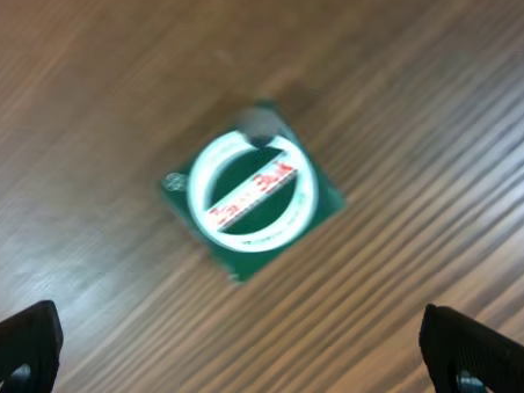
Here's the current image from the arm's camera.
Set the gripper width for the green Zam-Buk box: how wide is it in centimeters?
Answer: 6.3
